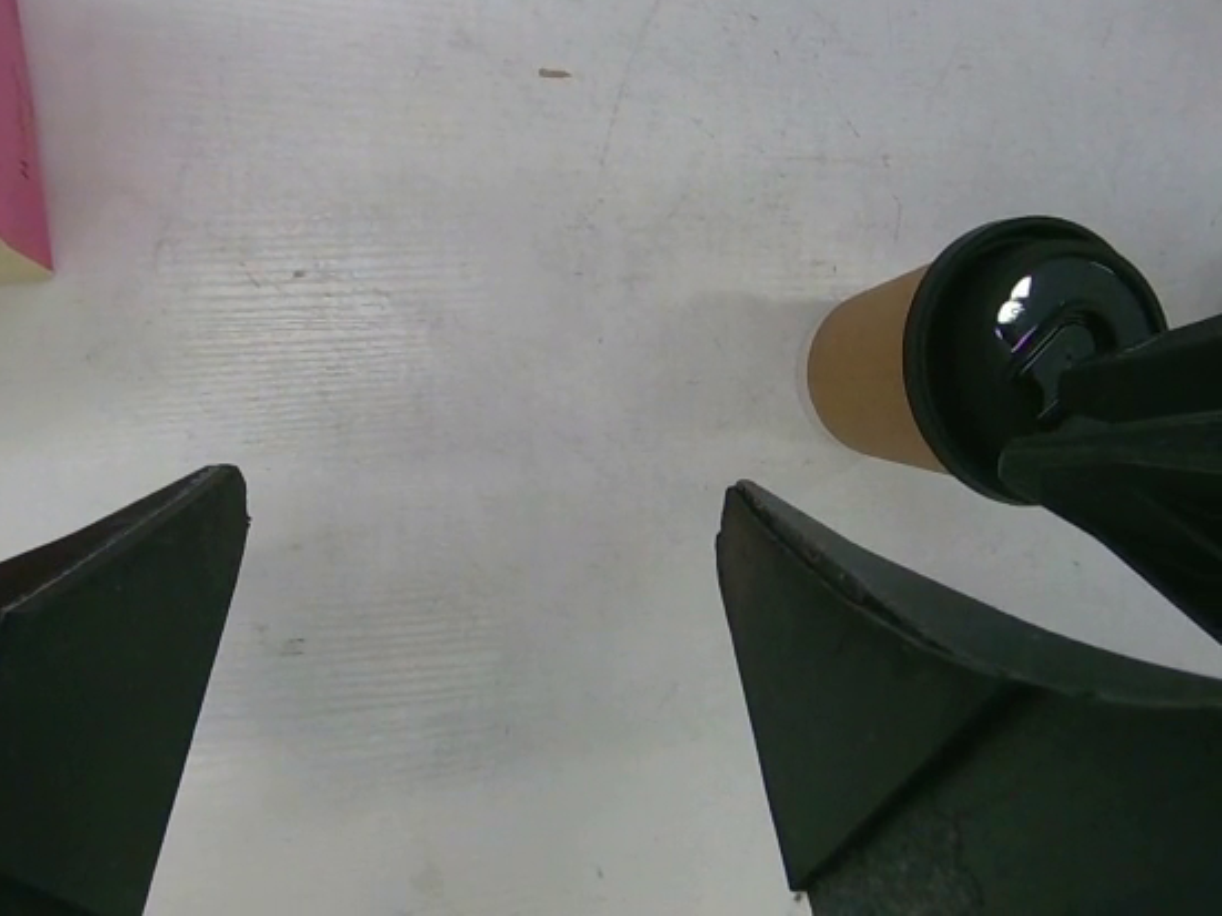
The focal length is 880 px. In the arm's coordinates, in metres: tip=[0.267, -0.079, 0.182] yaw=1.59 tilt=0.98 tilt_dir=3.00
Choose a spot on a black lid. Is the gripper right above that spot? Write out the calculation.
Black lid: pixel (1027, 296)
Where the gripper would land: (389, 476)
Gap right in the image: about 0.174 m
Gap up in the image: about 0.055 m
Image right, in the arm's axes = (cos(yaw), sin(yaw)) = (cos(1.59), sin(1.59)) = (-0.019, 1.000)
Image up, in the arm's axes = (-sin(yaw), cos(yaw)) = (-1.000, -0.019)
Move = gap right * image right + gap up * image up = 0.174 * (-0.019, 1.000) + 0.055 * (-1.000, -0.019) = (-0.058, 0.173) m
New position = tip + move = (0.267, -0.079) + (-0.058, 0.173) = (0.209, 0.094) m
Distance to move = sqrt((-0.058)^2 + 0.173^2) = 0.182 m
Lined up (within 0.02 m)? 0.182 >= 0.02, so no
